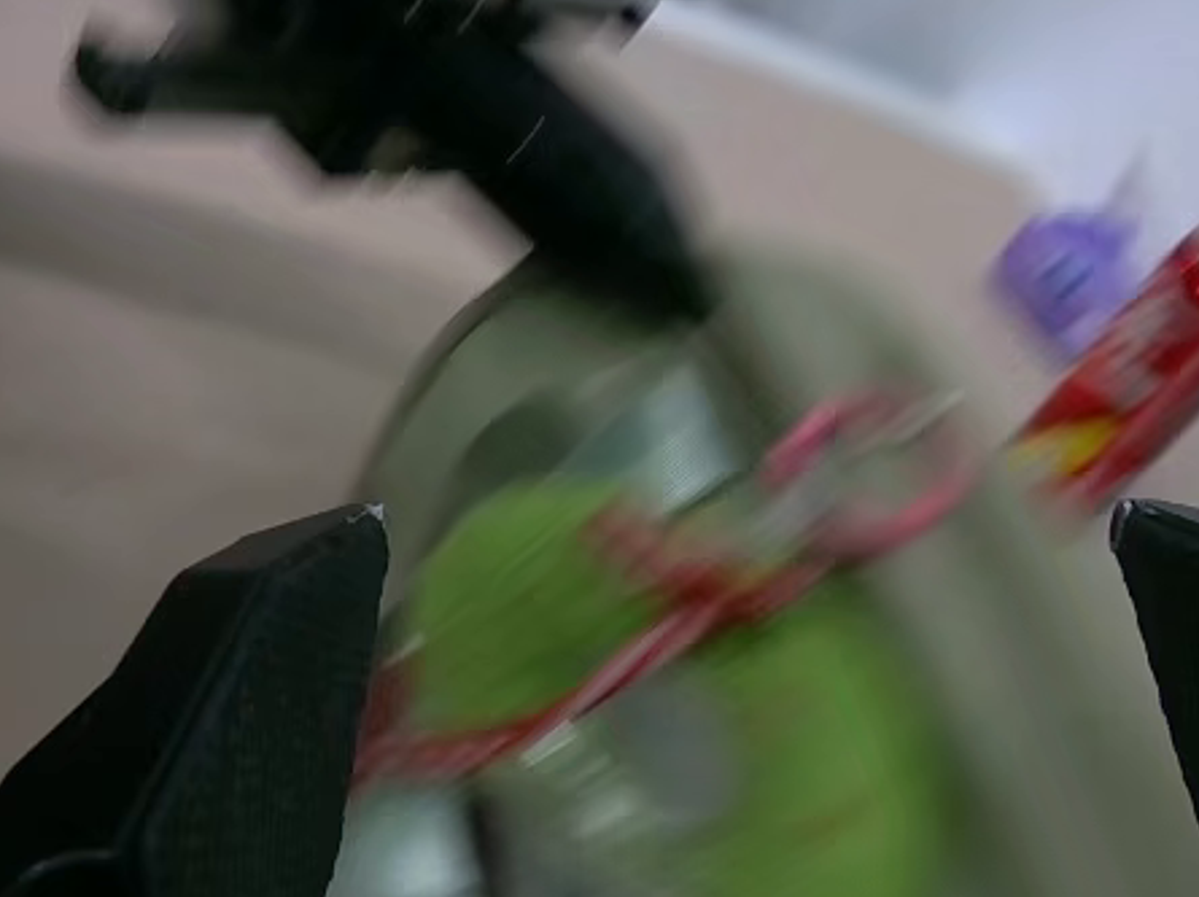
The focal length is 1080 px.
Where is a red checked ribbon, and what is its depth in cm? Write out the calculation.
Pixel: (707, 591)
Endpoints: (606, 510), (683, 655)
Size in the image = √((683 - 606)² + (655 - 510)²) = 164 px
Physical size ≈ 2.2 cm
Depth = focal length × physical size / size in the image = 1080 × 2.2 / 164 = 14.5 cm
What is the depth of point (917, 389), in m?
0.178
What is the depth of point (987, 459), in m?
0.173
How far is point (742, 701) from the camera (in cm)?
14.6
